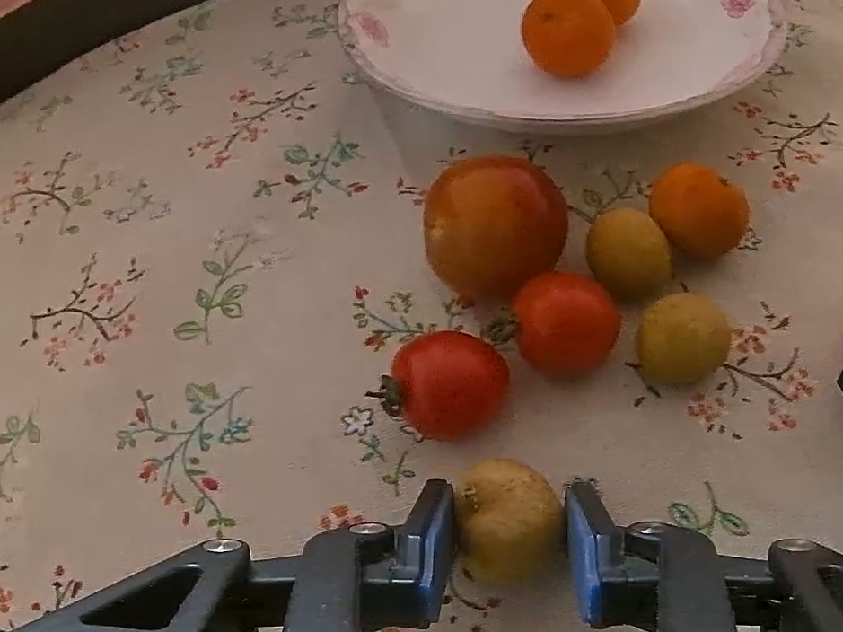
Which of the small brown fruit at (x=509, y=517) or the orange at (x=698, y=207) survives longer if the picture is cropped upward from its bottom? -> the orange
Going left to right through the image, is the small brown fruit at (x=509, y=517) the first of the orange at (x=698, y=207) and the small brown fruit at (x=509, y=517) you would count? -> yes
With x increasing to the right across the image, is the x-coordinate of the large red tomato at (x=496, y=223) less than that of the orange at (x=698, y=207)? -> yes
